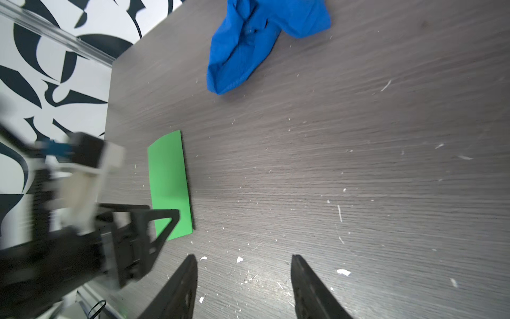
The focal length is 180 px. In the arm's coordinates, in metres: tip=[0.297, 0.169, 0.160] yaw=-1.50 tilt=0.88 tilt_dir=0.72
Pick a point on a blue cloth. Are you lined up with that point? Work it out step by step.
Blue cloth: at (256, 41)
Spot straight below the gripper: (315, 227)
Offset right in the image ~ -0.055 m
Offset up in the image ~ 0.242 m
Image right, in the arm's axes = (cos(yaw), sin(yaw)) = (cos(-1.50), sin(-1.50)) = (0.071, -0.997)
Image up, in the arm's axes = (-sin(yaw), cos(yaw)) = (0.997, 0.071)
Move = offset right * image right + offset up * image up = -0.055 * (0.071, -0.997) + 0.242 * (0.997, 0.071) = (0.237, 0.072) m
New position = tip + move = (0.297, 0.169) + (0.237, 0.072) = (0.534, 0.241) m
Distance to move = sqrt(0.237**2 + 0.072**2) = 0.248 m
Lined up (within 0.02 m)? 0.248 >= 0.02, so no
